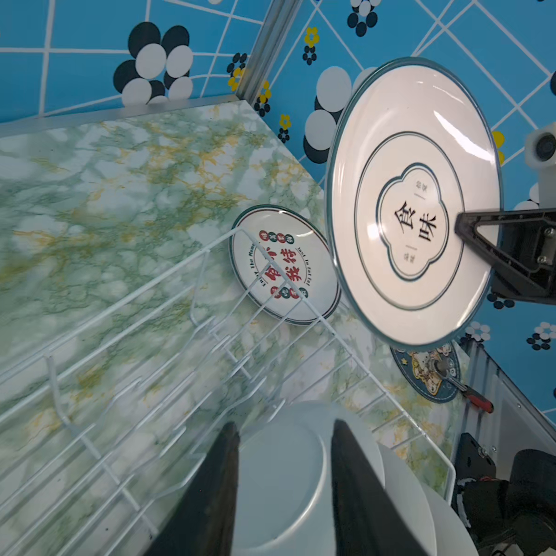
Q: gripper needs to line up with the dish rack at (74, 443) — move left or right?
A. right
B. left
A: B
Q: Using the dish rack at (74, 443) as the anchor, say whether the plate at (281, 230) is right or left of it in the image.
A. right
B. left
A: A
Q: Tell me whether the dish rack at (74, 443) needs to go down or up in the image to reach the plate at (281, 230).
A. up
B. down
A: A
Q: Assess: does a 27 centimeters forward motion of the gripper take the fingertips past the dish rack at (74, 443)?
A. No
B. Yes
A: B
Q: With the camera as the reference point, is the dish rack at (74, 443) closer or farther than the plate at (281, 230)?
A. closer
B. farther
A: A
